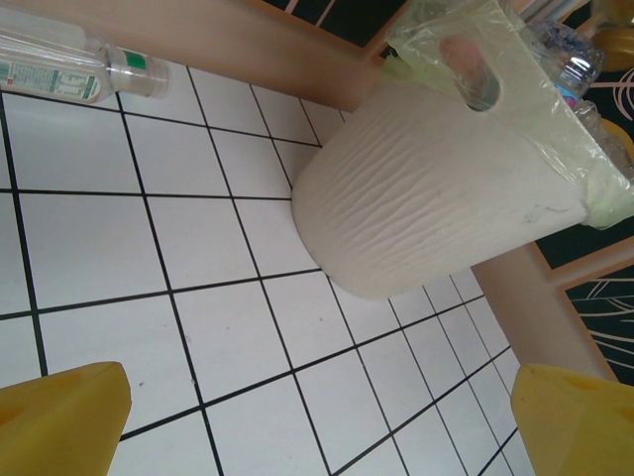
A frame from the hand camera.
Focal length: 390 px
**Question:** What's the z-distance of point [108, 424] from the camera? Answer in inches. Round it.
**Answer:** About 3 in from the camera.

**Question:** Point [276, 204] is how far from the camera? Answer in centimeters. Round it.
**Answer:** About 49 cm.

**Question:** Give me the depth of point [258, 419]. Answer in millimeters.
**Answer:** 339 mm or so.

